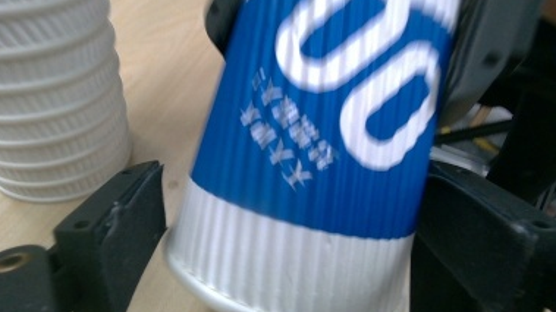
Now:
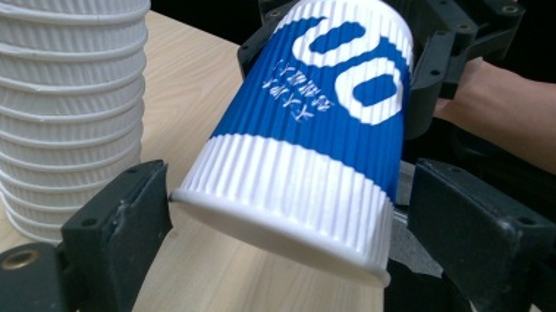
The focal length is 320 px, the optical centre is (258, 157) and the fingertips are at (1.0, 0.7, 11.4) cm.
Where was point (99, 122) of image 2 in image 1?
[60, 88]
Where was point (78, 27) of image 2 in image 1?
out of view
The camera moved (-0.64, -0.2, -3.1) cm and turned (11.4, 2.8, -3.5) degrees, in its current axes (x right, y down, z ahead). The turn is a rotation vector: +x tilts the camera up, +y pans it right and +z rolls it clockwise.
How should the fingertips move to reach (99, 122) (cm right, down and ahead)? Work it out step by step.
Match in image 1: (60, 88)
Lens distortion: small
Corrected for the turn = (60, 88) rotated by (-11.4, -2.8, 3.5) degrees = (46, 139)
Disparity in x = 46 − 99 = -53 px
Pixels from centre = 46 − 258 = -212 px
Depth = (focal length × move right − pixels from centre × move ahead) ÷ disparity = (320 × (-0.64) − (-212) × (-3.1)) ÷ (-53) = (-204.8 − 657.2) ÷ (-53) = -862 ÷ (-53) = 16.3 cm
Right of the camera = (x − centre x) × depth ÷ focal length = (99 − 258) × 16.3 ÷ 320 = -8.1 cm
Down from the camera = (y − centre y) × depth ÷ focal length = (122 − 157) × 16.3 ÷ 320 = -1.8 cm
Offset = (right, down, depth) − fingertips = (-8.1, -1.8, 16.3) − (1.0, 0.7, 11.4) = (-9.1, -2.5, 4.9) cm
Is that point where the fingertips would close? no
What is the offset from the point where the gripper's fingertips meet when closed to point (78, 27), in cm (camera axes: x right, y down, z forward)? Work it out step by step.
Match in image 1: out of view, so can't triangulate
Estimated depth ≈ 12.3 cm
Right of the camera = (x − centre x) × depth ÷ focal length = (78 − 258) × 12.3 ÷ 320 = -6.9 cm
Down from the camera = (y − centre y) × depth ÷ focal length = (27 − 157) × 12.3 ÷ 320 = -5.0 cm
Offset = (right, down, depth) − fingertips = (-6.9, -5.0, 12.3) − (1.0, 0.7, 11.4) = (-7.9, -5.7, 0.9) cm
Is that point where the fingertips would close? no
